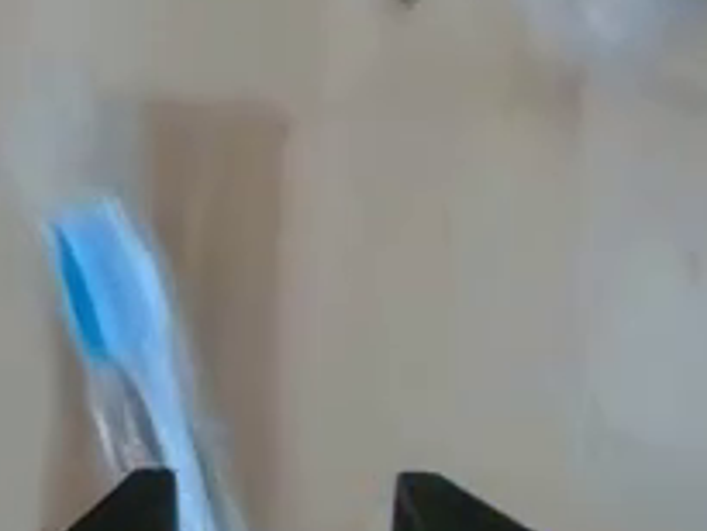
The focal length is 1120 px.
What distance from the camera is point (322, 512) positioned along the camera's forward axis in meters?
0.196

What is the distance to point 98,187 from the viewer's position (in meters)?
0.202

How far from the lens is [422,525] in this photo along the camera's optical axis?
92 millimetres

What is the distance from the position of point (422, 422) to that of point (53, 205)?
0.253 feet

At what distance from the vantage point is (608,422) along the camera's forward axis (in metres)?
0.201

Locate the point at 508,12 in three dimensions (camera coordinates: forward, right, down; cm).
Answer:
(21.2, 2.7, -4.6)

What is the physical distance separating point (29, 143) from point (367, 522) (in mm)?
92

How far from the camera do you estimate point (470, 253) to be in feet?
0.671

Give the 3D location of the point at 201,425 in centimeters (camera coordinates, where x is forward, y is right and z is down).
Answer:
(19.7, -2.7, 2.9)

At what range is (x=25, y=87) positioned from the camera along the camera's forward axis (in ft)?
0.670

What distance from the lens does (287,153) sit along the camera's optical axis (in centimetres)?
20.5

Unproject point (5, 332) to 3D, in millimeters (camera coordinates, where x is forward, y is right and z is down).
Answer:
(197, -64, 12)

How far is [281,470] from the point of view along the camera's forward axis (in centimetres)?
19.6

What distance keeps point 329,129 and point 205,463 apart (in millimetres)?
64

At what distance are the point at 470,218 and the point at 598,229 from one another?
2.2 centimetres

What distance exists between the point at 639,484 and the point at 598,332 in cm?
2.7

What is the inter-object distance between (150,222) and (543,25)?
7.9 cm

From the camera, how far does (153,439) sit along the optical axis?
0.636 feet
